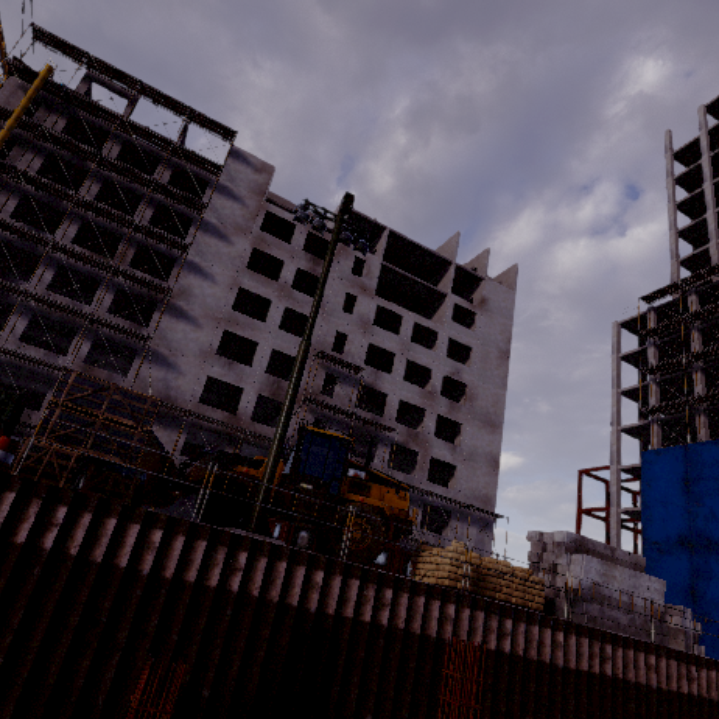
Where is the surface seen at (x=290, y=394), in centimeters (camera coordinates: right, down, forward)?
(-198, 101, 1394)

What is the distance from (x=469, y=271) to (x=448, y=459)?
20254 millimetres

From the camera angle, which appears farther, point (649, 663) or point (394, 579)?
point (649, 663)

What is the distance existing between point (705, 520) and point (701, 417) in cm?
918

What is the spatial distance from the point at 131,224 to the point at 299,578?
108 feet

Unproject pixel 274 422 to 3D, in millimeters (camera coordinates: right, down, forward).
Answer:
(-7629, 5676, 43911)

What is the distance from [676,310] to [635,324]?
405cm

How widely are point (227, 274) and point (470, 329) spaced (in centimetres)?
2533

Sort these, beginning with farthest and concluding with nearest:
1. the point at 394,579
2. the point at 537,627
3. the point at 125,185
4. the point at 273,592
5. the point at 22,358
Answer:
the point at 125,185, the point at 22,358, the point at 537,627, the point at 394,579, the point at 273,592

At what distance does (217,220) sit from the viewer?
40.9m

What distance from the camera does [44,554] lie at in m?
9.60

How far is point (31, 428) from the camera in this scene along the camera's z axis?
28.8 meters

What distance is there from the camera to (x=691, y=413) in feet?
143

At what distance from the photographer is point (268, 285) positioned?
1620 inches

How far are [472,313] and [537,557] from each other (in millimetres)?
36120

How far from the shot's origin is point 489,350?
50268 mm

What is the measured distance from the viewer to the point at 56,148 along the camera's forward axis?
119 ft

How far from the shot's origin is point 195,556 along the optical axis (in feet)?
35.8

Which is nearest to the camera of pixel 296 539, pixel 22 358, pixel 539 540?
pixel 539 540

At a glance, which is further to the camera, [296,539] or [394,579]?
[296,539]

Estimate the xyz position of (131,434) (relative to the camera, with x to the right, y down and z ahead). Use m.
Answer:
(-5.61, 1.86, 11.93)

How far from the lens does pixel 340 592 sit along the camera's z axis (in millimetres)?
12146

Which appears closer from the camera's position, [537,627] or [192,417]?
[537,627]
